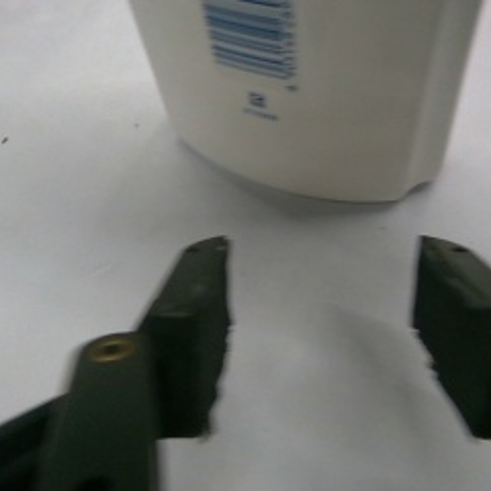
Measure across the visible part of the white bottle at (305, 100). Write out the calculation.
True span: about 9.0 cm
Edge pixels: (164, 100), (455, 100)
Apparent span = 455 - 164 = 291 px
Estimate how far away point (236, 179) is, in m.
0.16
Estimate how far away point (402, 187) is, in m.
0.14
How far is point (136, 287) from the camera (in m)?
0.14
